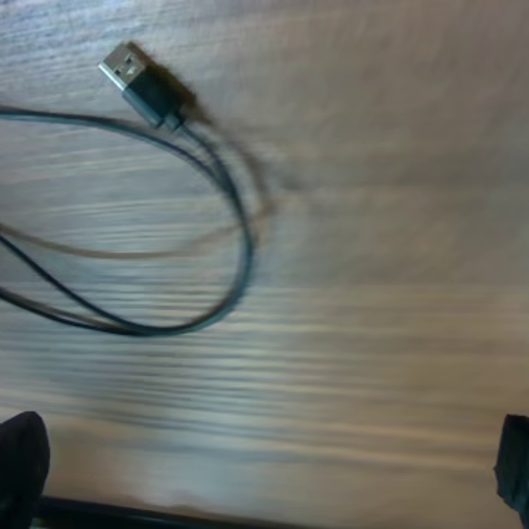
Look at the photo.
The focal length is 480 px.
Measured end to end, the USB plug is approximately 0.04m.
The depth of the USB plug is 0.17m.
